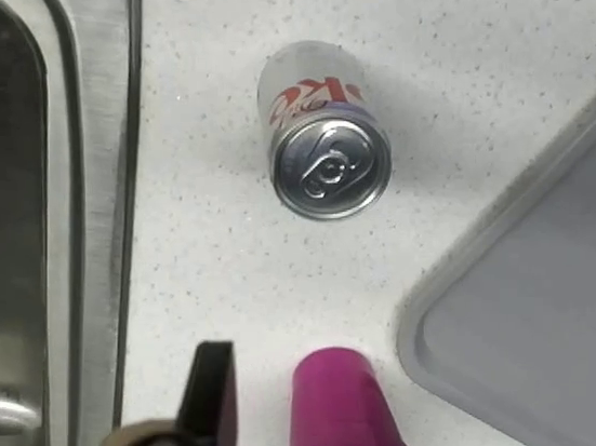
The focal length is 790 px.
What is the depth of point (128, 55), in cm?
42.1
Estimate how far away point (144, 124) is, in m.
0.447
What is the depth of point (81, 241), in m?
0.483
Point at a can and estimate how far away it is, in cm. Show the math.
Location: (328, 140)
Opposite edges: (266, 139), (375, 120)
Apparent span = sqrt((375 - 266)**2 + (139 - 120)**2) = 111 px
Actual span ~ 4.8 cm
Distance from the camera = focal length * actual span / apparent span = 790 * 4.8 / 111 = 34.2 cm
